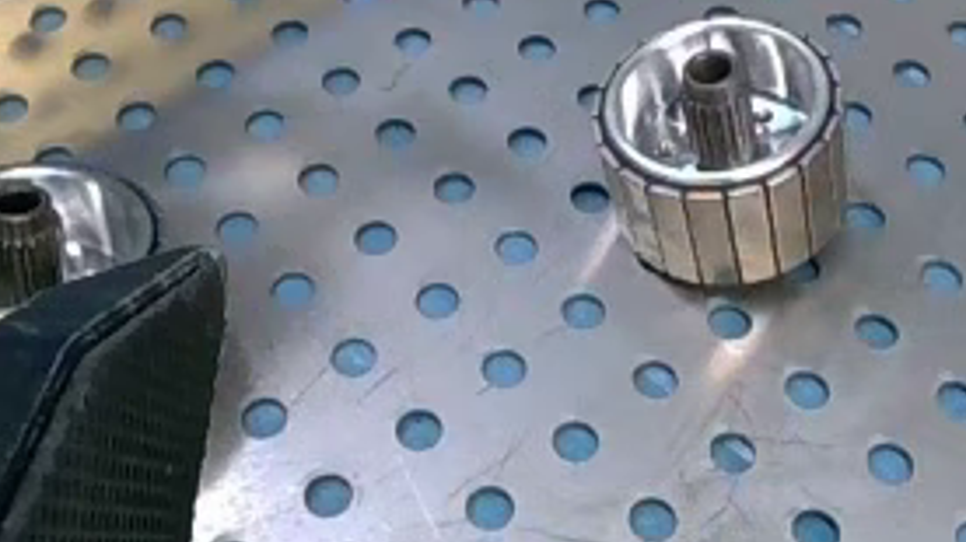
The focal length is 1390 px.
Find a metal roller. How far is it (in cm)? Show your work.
Pixel: (722, 117)
Edge pixels: (707, 23), (739, 284)
Size in the image = √((739 - 707)² + (284 - 23)²) = 263 px
Physical size ≈ 3.9 cm
Depth = focal length × physical size / size in the image = 1390 × 3.9 / 263 = 20.6 cm
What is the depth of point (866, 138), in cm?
22.2
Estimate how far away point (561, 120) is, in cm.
22.3
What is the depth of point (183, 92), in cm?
22.7
